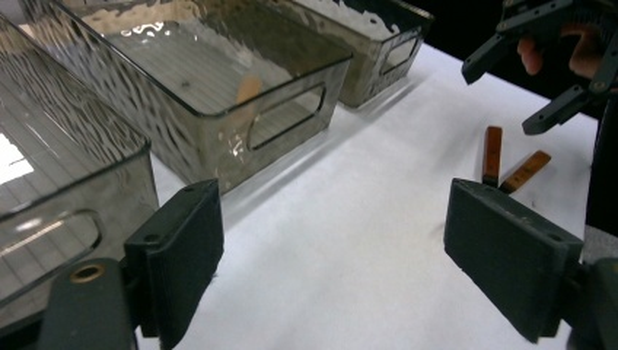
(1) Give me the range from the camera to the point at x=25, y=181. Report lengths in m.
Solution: The camera is 0.204 m from the point at x=25, y=181.
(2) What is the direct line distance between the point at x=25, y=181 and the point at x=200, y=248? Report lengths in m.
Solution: Roughly 0.199 m in a straight line.
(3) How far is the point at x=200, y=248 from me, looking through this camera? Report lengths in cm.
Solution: 8.2 cm.
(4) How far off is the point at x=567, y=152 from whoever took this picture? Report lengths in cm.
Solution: That's 37.9 cm.
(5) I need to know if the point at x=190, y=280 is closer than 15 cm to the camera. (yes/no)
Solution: yes
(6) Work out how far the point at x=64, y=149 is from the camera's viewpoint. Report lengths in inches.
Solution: About 8.9 in.
